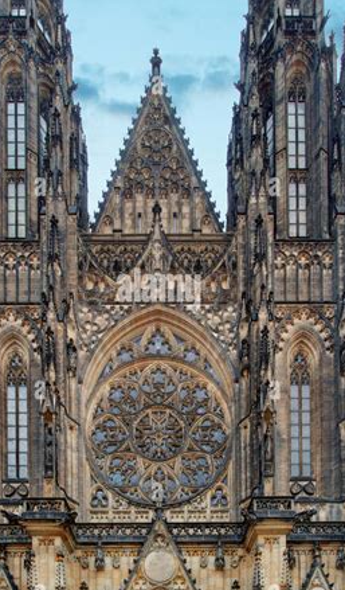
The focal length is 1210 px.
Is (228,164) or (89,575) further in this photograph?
(228,164)

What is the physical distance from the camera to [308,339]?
52.1 m

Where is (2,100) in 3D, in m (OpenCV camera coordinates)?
(-7.79, -8.89, 55.41)

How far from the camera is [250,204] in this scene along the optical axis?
5250 cm

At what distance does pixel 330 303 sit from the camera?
52.3m

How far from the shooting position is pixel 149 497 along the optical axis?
5101cm

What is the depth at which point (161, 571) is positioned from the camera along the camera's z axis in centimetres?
4904

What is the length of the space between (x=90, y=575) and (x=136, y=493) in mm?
3969

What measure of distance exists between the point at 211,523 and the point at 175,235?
12.9 m

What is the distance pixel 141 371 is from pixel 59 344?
15.2 ft

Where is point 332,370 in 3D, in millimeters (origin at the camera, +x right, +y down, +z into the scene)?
(6796, 3200, 51486)

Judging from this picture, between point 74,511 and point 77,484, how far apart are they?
8.28 ft

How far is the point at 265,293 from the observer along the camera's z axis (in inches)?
1977

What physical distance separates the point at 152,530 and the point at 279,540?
566 centimetres

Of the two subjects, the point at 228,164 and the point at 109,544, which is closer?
the point at 109,544

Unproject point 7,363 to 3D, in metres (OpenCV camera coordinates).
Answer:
(-7.11, 2.95, 51.92)

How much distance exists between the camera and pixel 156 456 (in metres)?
51.5

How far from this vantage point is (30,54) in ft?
183

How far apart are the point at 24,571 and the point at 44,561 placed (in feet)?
10.3

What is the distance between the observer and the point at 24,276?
52.7 metres
